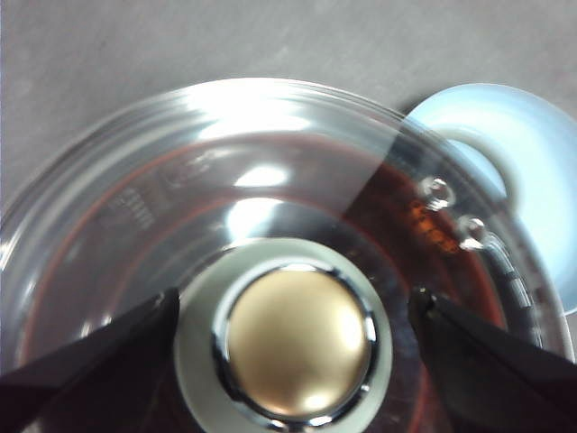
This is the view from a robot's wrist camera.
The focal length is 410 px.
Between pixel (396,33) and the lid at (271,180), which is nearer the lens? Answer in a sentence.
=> The lid at (271,180) is in front.
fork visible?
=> no
